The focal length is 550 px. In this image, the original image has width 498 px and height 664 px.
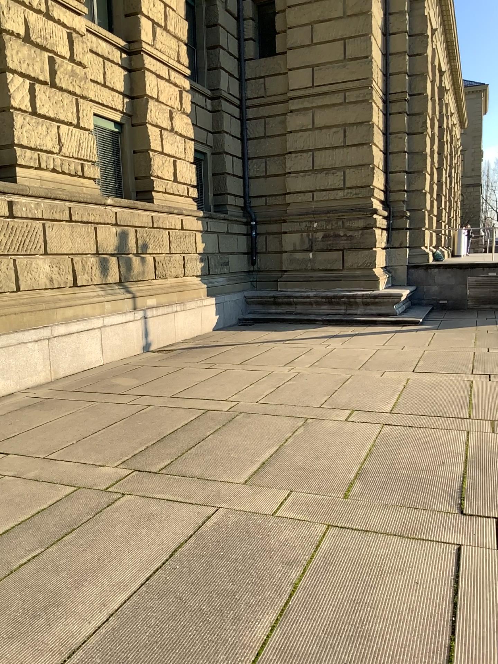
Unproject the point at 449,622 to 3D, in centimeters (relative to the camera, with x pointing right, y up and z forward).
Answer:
(88, -130, 240)

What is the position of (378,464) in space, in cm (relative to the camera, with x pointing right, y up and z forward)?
(100, -106, 419)

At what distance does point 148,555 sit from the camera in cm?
305

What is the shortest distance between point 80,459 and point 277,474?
1614mm

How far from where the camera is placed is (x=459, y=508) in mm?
3422

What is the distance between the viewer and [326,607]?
2545 mm

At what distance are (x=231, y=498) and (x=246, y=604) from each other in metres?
1.18

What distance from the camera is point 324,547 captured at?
10.0 feet

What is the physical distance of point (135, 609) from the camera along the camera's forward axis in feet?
8.44

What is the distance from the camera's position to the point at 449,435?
4656 millimetres

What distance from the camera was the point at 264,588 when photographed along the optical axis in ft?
8.82

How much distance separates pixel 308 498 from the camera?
3.69 meters

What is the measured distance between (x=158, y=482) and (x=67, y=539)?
89 cm

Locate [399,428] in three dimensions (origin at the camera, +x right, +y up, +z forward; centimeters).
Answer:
(136, -93, 493)

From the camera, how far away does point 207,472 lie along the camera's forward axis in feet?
13.8
